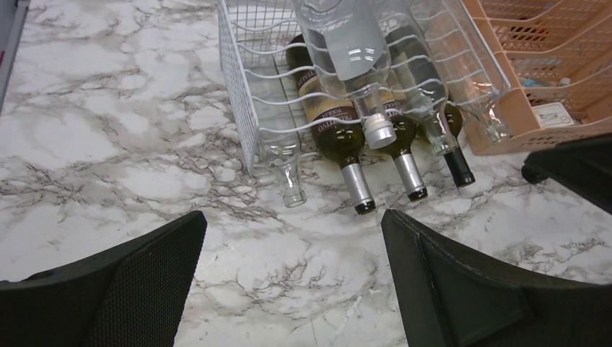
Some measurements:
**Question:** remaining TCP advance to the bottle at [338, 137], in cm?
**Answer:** roughly 24.1 cm

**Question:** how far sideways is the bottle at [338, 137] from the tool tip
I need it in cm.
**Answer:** 5.1 cm right

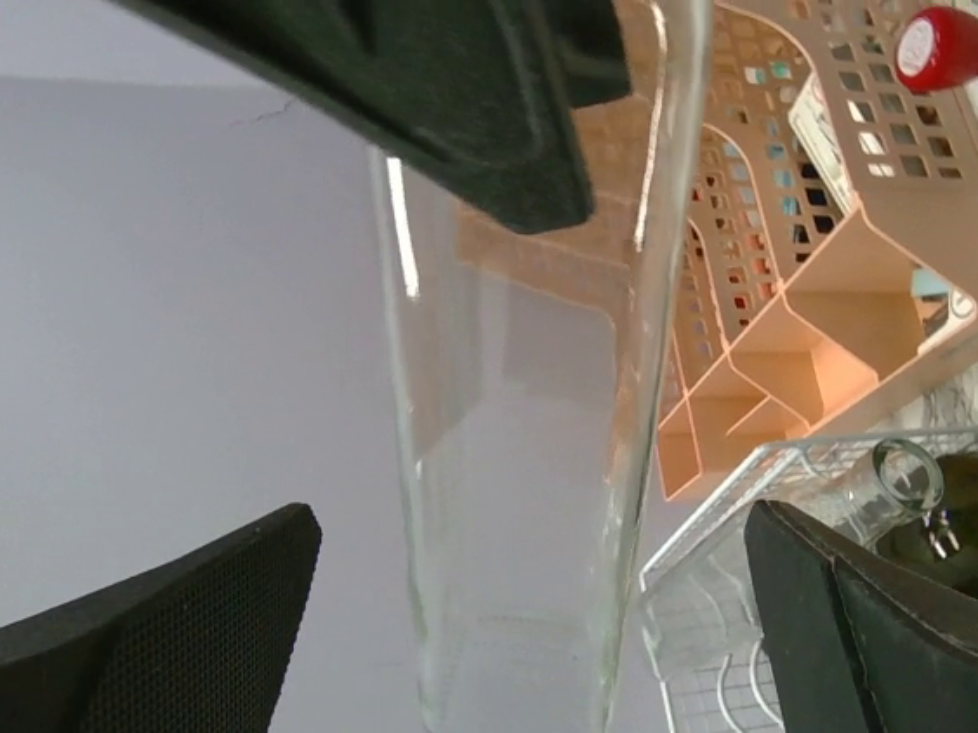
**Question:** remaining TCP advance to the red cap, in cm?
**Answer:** roughly 25.5 cm

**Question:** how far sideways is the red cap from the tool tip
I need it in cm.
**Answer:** 17.7 cm right

